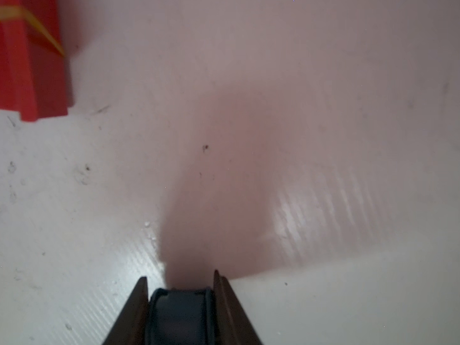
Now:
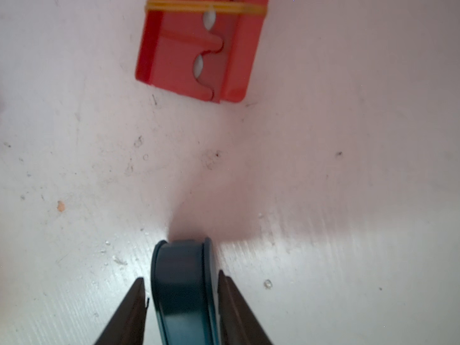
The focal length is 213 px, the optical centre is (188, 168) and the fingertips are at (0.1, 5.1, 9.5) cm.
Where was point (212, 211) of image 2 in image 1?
[100, 226]
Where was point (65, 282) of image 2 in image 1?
out of view
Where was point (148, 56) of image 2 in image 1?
out of view
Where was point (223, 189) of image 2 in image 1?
[104, 203]
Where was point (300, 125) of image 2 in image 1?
[158, 123]
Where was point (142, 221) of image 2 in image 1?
[41, 245]
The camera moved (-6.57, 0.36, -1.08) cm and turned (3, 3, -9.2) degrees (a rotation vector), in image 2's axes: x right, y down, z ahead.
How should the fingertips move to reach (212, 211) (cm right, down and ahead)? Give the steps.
In image 1: (100, 226)
Lens distortion: small
With the camera's turn undone = (100, 226) rotated by (-3, -3, 9.2) degrees = (76, 223)
Disparity in x = 76 − 212 = -136 px
Pixels from centre = 76 − 188 = -112 px
Depth = (focal length × move right − pixels from centre × move ahead) ÷ disparity = (213 × (-6.57) − (-112) × (-1.08)) ÷ (-136) = (-1399.41 − 120.96) ÷ (-136) = -1520.37 ÷ (-136) = 11.2 cm
Right of the camera ≈ 1.3 cm
Down from the camera ≈ 2.1 cm
Offset = (right, down, depth) − fingertips = (1.3, 2.1, 11.2) − (0.1, 5.1, 9.5) = (1.2, -3.0, 1.7) cm
Between the fingers? no
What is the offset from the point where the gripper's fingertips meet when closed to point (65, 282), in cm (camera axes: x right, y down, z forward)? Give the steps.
In image 1: out of view, so can't triangulate
Depth ≈ 13.7 cm
Right of the camera ≈ -7.9 cm
Down from the camera ≈ 6.9 cm
Offset = (right, down, depth) − fingertips = (-7.9, 6.9, 13.7) − (0.1, 5.1, 9.5) = (-8.0, 1.8, 4.2) cm
Between the fingers? no
